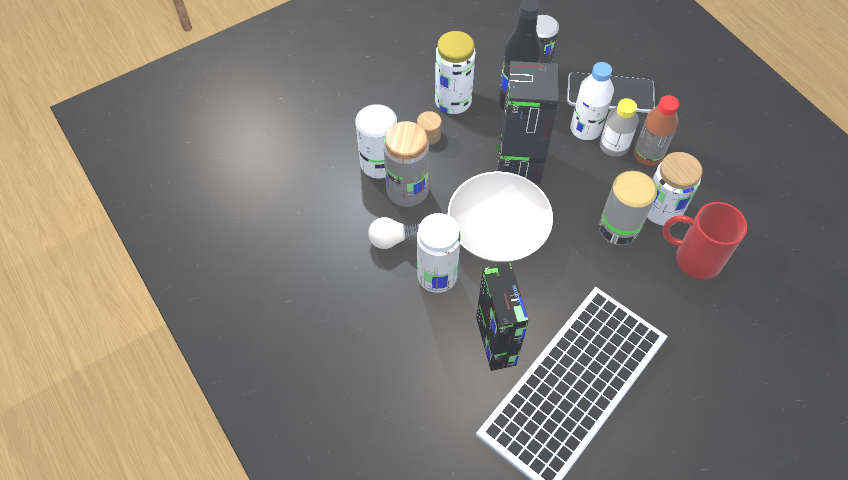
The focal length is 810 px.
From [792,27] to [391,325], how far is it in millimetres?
1912

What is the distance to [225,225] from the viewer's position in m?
1.320

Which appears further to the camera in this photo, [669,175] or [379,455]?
[669,175]

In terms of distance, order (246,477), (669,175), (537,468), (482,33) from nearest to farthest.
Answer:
(537,468) → (669,175) → (482,33) → (246,477)

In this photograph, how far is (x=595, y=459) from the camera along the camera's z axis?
113.0 cm

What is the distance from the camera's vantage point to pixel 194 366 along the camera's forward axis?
119.9cm

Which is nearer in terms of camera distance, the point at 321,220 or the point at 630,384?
the point at 630,384

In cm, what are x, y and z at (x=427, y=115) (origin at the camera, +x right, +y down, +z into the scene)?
(0.6, -21.3, 138.2)

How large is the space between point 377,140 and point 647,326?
503 mm

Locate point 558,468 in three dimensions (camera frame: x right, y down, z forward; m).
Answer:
(0.184, 0.313, 1.107)

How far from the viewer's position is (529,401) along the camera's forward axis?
115.8cm

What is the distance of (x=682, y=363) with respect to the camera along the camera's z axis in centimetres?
120.2

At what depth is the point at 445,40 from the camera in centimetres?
132.7

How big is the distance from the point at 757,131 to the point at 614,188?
37.9 cm

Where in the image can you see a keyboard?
(571,388)

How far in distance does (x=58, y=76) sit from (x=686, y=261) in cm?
195.2

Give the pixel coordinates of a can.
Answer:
(627, 207)

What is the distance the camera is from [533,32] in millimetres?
1286

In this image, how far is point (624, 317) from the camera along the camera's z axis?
4.004 ft
